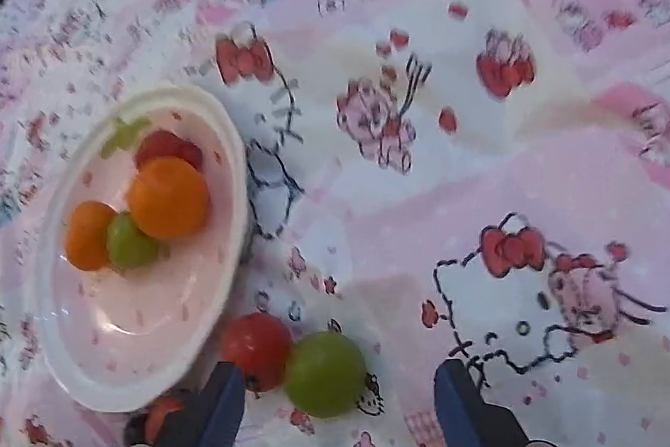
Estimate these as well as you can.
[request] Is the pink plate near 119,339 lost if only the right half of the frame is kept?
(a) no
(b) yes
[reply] b
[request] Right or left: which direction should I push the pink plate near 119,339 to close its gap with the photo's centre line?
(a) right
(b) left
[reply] a
